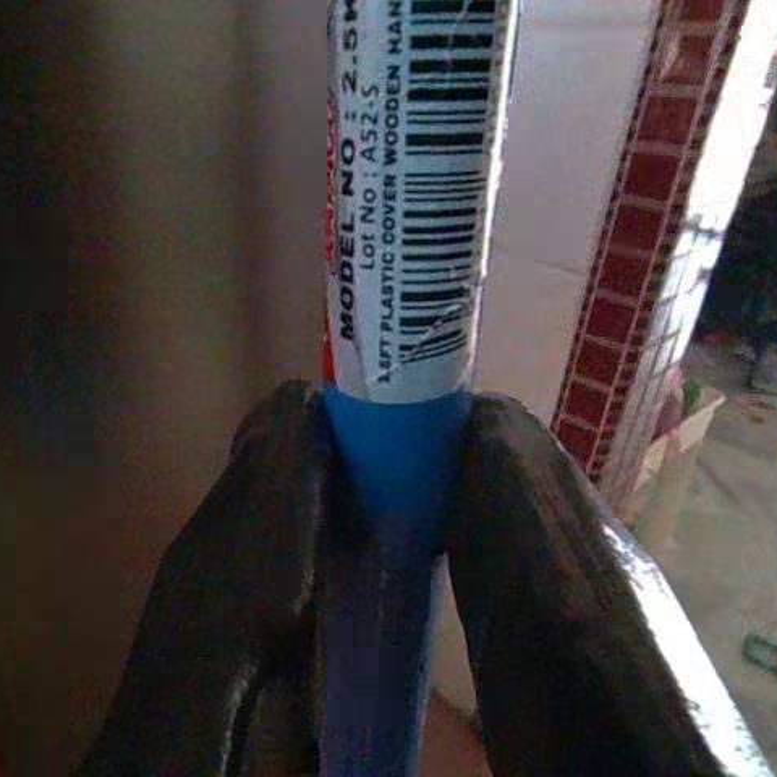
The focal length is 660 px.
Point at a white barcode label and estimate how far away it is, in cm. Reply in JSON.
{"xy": [418, 65], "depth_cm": 6.0}
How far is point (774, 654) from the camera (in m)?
1.112
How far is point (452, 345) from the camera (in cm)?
7.3
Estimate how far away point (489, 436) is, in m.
0.079
